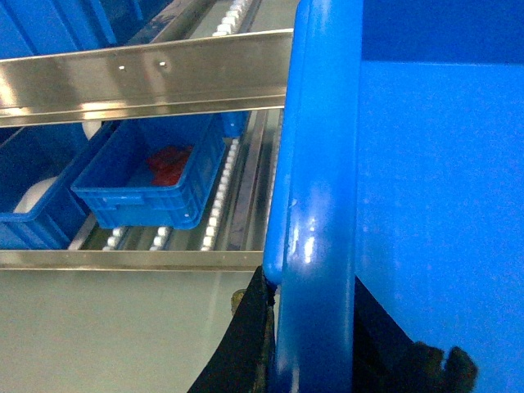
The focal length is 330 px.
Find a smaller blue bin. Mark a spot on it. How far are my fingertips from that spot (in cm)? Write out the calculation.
Where the fingertips would meet: at (298, 278), depth ≈ 10.0 cm
Smaller blue bin: at (155, 205), depth ≈ 88.0 cm
Forward = object depth − fingertip depth = 88.0 − 10.0 = 78.0 cm
Right of the fingertips ≈ -31.1 cm
Down from the fingertips ≈ -1.9 cm
Total distance = √(forward² + right² + down²) = √(78.0² + (-31.1)² + (-1.9)²) = 84.0 cm
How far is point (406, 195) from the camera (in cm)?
22.6
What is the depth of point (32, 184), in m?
1.121
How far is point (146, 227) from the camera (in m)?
0.970
